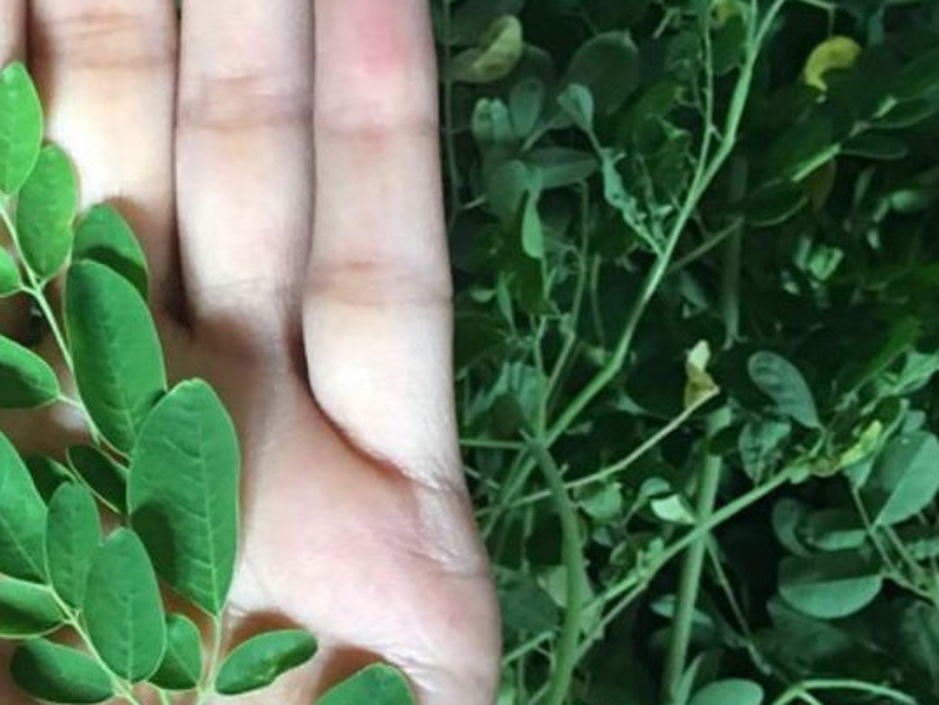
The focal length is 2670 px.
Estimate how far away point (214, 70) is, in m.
0.33
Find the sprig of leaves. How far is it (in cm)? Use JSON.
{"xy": [140, 646], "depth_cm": 28.9}
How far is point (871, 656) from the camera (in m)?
0.35
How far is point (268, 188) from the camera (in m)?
0.33
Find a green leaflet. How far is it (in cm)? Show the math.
Pixel: (187, 492)
Endpoints: (180, 383), (200, 609)
Size in pixels = sqrt((200 - 180)^2 + (609 - 383)^2) = 227 px
Physical size ≈ 2.5 cm
Depth = focal length * physical size / size in pixels = 2670 * 2.5 / 227 = 29.4 cm
